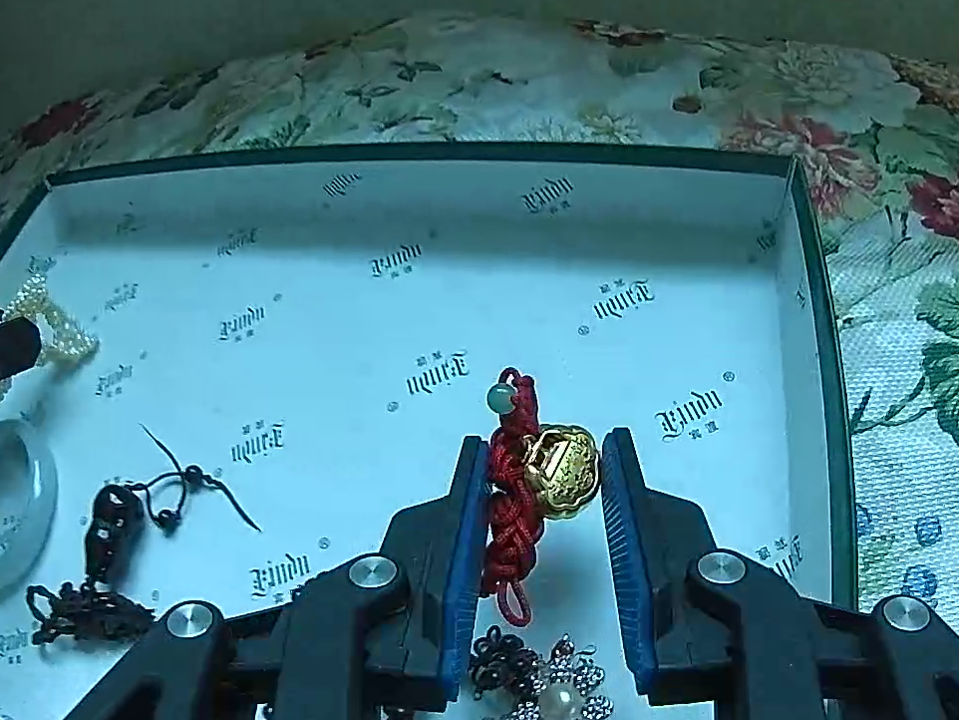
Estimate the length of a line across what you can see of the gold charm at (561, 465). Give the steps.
Real size: about 1.9 cm
Edge pixels: (561, 424), (561, 519)
Size in pixels = 519 - 424 = 95 px
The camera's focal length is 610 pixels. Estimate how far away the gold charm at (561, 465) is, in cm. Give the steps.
Distance from the camera = focal length * real size / size in pixels = 610 * 1.9 / 95 = 12.2 cm
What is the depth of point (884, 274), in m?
0.19
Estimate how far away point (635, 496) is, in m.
0.10
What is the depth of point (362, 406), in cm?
17.0
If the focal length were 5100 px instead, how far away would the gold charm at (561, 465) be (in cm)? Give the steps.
Distance from the camera = focal length * real size / size in pixels = 5100 * 1.9 / 95 = 102.0 cm
